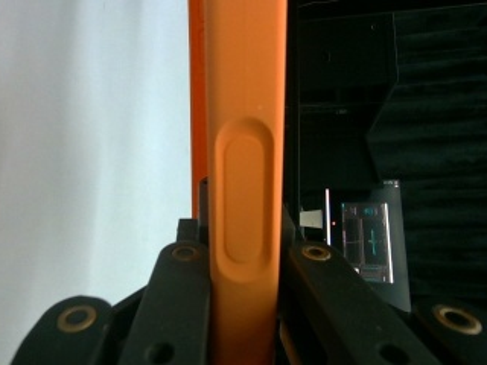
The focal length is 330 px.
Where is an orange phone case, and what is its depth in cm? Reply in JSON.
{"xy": [244, 22], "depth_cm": 5.0}
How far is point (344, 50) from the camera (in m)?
1.481
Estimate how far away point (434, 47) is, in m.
2.060
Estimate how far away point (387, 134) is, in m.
2.040
